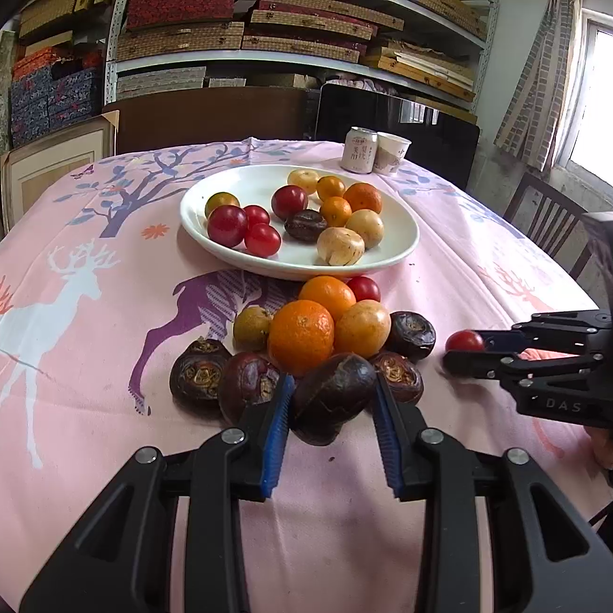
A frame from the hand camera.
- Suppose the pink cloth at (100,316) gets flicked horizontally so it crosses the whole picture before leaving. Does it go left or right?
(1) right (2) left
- 1
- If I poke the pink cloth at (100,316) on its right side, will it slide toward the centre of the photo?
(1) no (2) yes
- 1
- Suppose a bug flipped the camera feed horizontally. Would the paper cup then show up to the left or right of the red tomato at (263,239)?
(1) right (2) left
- 2
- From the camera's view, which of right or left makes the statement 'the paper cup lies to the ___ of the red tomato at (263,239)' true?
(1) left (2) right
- 2
